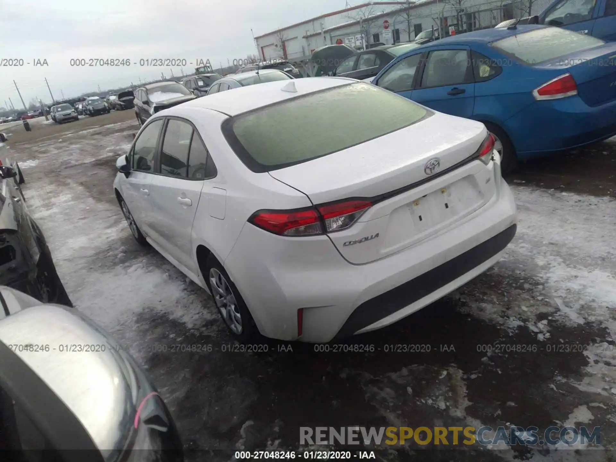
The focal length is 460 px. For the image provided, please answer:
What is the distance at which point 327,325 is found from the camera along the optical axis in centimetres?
245

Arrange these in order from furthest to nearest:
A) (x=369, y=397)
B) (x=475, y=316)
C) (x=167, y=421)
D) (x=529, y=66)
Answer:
(x=529, y=66) > (x=475, y=316) > (x=369, y=397) > (x=167, y=421)

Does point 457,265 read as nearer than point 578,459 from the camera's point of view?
No

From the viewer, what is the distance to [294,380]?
2805 millimetres

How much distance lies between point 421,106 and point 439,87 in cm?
246

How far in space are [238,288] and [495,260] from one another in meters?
1.61

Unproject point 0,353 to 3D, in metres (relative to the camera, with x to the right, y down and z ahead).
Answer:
(-0.97, 0.39, 1.46)

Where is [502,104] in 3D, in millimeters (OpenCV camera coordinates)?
(2032, -1323, 4836)

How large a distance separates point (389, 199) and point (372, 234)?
206 mm

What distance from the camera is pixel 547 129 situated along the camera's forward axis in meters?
4.60

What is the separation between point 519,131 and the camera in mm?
4773

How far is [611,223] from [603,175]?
1.24 metres

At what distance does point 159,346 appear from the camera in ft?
11.1

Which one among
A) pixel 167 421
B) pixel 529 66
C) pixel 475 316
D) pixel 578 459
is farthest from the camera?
pixel 529 66

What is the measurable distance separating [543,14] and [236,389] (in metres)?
9.36

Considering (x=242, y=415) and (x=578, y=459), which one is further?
(x=242, y=415)

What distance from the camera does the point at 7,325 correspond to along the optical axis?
164cm

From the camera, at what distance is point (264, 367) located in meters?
2.97

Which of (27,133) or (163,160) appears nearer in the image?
(163,160)

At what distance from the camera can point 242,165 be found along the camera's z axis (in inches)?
106

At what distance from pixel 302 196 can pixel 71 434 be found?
1.39 metres

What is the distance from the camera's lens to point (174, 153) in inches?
139

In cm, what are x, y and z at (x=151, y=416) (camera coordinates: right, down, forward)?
(-53, 64, 159)
